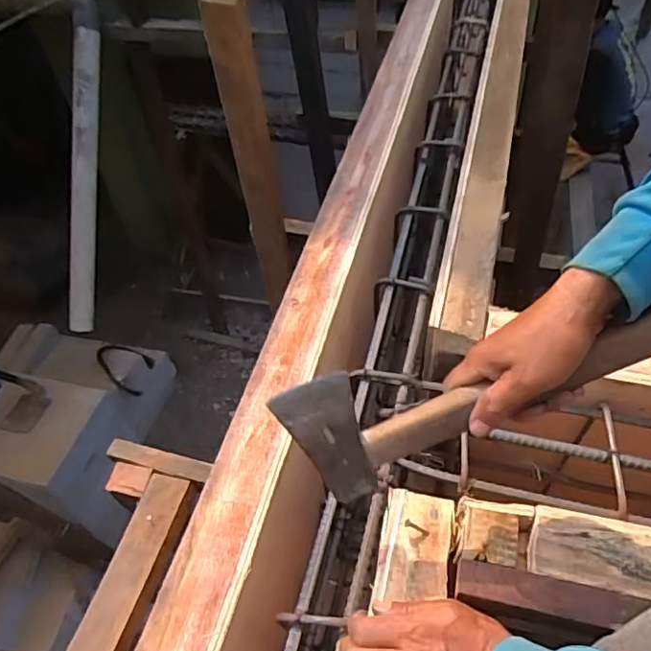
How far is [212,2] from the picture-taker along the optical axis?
99.5 cm

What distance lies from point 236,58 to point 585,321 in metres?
0.927

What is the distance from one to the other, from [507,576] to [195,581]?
0.271 meters

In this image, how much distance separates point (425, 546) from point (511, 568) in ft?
0.250

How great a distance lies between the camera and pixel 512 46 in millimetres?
1062

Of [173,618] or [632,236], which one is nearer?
[632,236]

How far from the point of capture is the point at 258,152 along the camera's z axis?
1.212 meters

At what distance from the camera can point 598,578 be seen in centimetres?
43.6

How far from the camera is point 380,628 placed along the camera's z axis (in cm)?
41.2

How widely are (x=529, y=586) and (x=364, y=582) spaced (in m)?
0.151

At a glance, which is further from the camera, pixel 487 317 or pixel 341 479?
pixel 487 317

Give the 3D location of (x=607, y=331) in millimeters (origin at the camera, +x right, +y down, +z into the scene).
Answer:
(205, 5, 384)

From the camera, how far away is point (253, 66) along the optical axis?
1.087 metres

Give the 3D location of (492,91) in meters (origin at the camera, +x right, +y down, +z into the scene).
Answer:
(0.307, -0.421, 1.012)

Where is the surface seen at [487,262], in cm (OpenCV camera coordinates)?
(21.0, -7.9, 69.8)

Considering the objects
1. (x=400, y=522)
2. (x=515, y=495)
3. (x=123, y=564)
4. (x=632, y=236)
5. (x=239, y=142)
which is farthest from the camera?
(x=239, y=142)

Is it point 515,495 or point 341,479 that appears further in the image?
point 515,495

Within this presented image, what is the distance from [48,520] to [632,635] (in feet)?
8.694

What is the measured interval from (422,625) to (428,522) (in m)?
0.102

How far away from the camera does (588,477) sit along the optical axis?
2.420ft

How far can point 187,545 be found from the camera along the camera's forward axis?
0.496m

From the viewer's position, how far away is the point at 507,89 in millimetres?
1013

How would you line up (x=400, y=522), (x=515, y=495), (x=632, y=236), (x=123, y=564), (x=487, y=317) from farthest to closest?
(x=123, y=564)
(x=487, y=317)
(x=515, y=495)
(x=400, y=522)
(x=632, y=236)
